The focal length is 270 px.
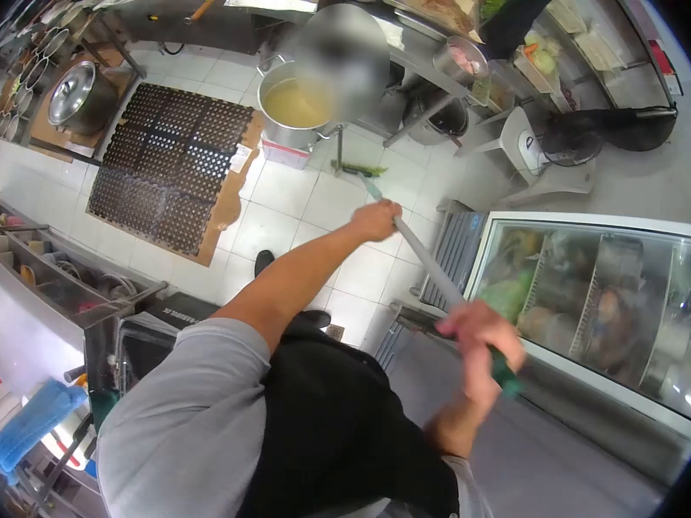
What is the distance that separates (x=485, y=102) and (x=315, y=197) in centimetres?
134.9

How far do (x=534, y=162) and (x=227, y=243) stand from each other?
1.920 metres

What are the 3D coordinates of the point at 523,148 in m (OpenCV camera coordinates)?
(1.089, -0.664, 1.248)

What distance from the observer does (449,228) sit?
142.0 cm

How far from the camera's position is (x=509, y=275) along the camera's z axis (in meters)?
1.067

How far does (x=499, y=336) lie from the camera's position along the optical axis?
22.1 cm

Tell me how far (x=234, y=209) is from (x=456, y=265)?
3.982 ft

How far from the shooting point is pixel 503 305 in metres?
1.068

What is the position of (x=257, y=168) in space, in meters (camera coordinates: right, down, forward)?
(-0.486, -0.507, 1.362)

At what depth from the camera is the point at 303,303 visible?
15.81 inches

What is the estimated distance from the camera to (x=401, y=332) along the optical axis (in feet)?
4.057

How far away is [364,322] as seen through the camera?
1636 mm

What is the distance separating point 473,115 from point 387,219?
1655 millimetres

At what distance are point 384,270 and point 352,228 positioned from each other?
1.120 meters

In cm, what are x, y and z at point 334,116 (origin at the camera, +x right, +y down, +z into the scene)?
(-5.3, -78.1, 131.4)

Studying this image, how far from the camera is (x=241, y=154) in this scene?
51.61 inches

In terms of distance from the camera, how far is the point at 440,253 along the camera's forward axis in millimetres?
1391

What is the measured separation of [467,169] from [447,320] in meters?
1.730
